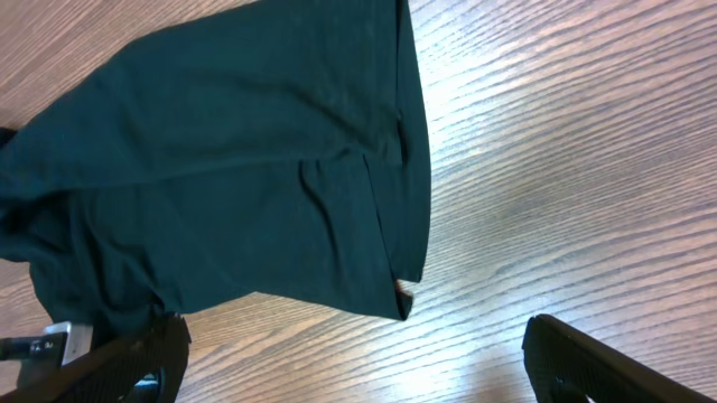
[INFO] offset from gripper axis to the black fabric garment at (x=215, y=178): Left: 141 millimetres, down: 59 millimetres.
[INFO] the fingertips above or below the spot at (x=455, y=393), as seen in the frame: Above.
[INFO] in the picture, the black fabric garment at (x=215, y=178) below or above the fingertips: Above.
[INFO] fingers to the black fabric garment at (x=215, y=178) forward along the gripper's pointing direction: 265 millimetres.
